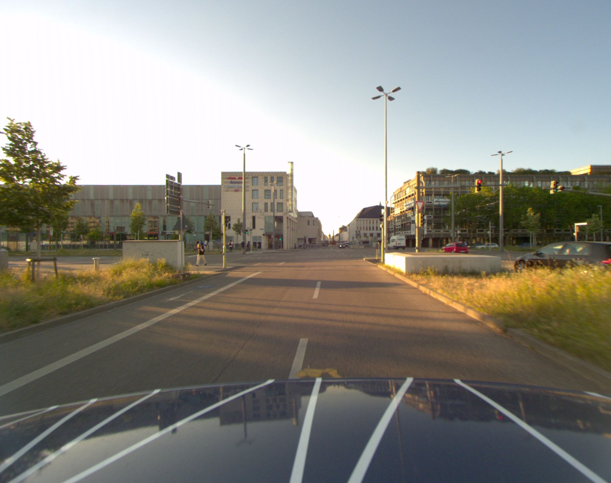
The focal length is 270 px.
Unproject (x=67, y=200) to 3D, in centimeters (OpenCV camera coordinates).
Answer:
(-869, -147, 1039)

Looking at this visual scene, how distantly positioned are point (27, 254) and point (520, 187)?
95.6 meters

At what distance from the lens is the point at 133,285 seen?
9.21 meters

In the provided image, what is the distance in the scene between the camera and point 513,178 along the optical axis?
73997 millimetres

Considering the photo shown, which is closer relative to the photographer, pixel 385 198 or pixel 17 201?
pixel 17 201

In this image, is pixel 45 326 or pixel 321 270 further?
pixel 321 270

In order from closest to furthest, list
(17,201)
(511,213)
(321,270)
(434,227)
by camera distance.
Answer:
(17,201), (321,270), (511,213), (434,227)

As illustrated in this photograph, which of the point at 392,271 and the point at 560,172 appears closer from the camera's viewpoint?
the point at 392,271

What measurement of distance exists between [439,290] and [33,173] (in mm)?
14112

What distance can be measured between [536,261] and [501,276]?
1472 millimetres

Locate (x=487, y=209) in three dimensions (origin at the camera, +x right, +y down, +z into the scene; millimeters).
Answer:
(45117, -7738, 64022)

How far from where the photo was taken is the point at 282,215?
73792 mm

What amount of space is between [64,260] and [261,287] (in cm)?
2952

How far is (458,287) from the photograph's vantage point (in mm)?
8257

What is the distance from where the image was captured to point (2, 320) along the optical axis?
5.56 meters

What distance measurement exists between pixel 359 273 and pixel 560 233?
303 ft

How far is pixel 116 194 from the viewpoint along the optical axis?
245ft

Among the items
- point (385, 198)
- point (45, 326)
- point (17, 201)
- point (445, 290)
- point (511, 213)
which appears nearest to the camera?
point (45, 326)

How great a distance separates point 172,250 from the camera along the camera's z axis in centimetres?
1320

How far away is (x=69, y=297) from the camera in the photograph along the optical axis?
7733 mm

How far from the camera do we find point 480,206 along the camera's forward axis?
6361 centimetres

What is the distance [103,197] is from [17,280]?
258 feet

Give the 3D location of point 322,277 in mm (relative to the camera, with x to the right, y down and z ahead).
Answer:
(829, 1616, 12073)
